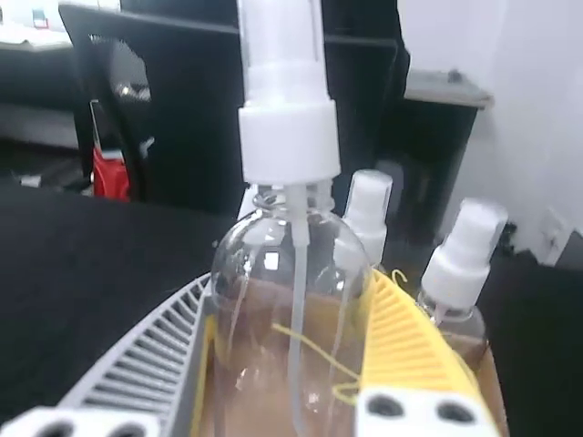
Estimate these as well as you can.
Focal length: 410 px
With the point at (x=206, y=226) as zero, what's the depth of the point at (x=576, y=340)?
Close to -102 mm.
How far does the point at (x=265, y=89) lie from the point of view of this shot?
Approximately 94 mm.
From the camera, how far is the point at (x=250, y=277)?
Close to 101 mm.
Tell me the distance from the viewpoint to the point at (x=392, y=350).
Around 94 mm.
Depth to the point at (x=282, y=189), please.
That's 99 mm.
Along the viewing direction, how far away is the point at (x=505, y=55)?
The point at (x=505, y=55) sits about 1363 mm away.
